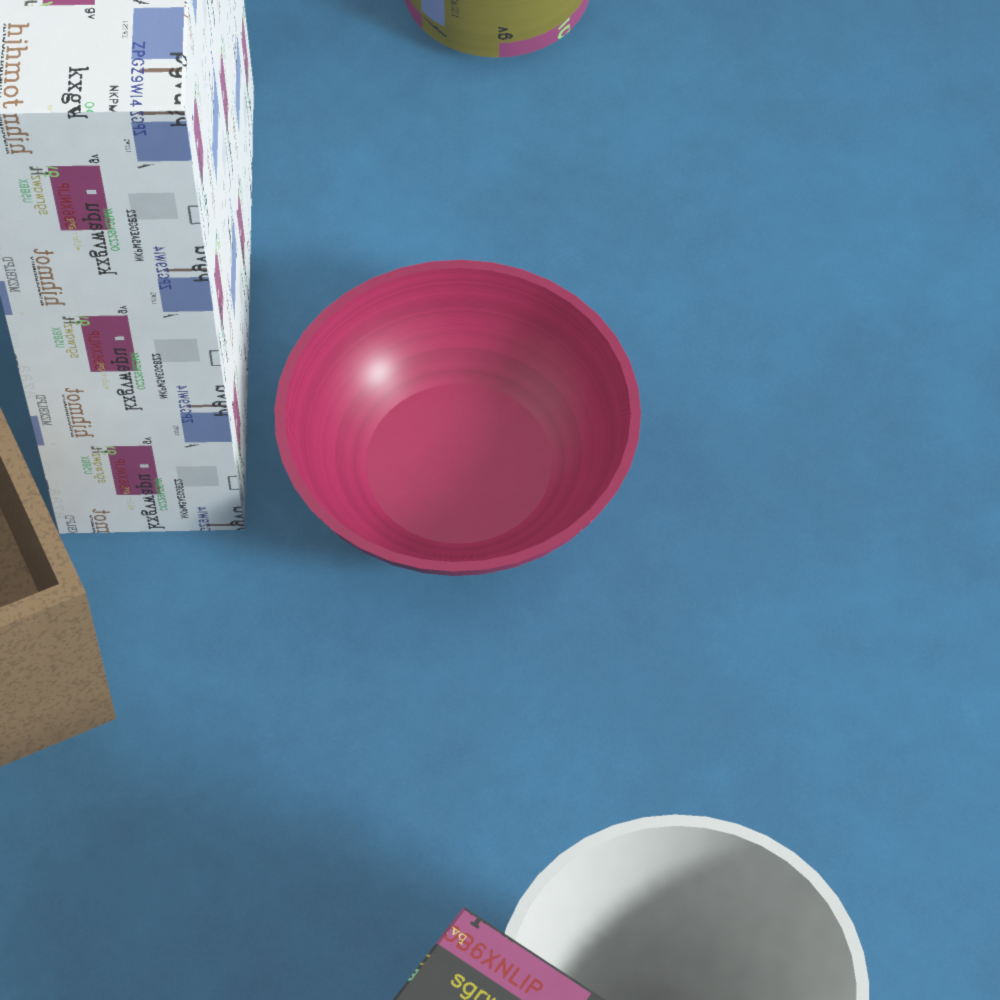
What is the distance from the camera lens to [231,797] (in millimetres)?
866

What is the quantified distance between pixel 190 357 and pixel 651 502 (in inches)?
6.25

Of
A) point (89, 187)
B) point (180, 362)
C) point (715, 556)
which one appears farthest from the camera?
point (715, 556)

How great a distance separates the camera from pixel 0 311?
3.111 ft

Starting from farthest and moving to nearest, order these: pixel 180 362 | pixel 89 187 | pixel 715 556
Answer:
pixel 715 556, pixel 180 362, pixel 89 187

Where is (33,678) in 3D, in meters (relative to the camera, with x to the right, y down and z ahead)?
(-0.126, 0.048, 0.839)

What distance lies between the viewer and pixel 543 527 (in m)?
0.899

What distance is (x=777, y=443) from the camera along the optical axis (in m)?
0.925

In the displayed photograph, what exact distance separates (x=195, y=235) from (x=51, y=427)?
0.102m

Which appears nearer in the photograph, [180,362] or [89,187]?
[89,187]

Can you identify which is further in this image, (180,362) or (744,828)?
(180,362)

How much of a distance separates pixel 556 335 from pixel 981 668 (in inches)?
6.24

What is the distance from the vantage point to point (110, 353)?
0.825m

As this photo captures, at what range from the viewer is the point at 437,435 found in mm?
921

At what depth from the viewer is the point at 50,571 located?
2.712 ft

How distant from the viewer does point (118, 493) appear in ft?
2.917

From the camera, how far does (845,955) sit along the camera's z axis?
2.461ft

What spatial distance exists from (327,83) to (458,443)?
0.144 meters

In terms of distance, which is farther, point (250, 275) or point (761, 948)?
point (250, 275)

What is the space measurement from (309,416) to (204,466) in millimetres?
43

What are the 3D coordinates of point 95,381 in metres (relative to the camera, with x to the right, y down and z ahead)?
(-0.109, -0.032, 0.837)

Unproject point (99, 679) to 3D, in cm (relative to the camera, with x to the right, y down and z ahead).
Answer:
(-11.1, 5.0, 85.6)

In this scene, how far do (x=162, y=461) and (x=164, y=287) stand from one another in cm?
8.7
